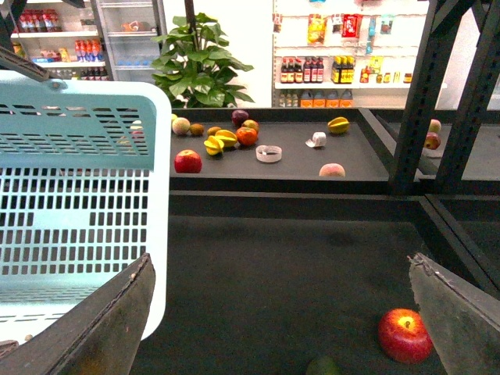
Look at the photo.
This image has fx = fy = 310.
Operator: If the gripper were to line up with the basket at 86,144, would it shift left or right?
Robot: For the basket at 86,144, it's left.
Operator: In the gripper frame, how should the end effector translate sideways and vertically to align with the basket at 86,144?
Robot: Go 0.240 m to the left and 0.092 m down.
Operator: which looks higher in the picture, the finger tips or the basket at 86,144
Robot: In the picture, the basket at 86,144 appears higher than the finger tips.
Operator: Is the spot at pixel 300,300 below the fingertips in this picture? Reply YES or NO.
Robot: YES.
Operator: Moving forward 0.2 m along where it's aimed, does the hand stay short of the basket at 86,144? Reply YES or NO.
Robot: YES
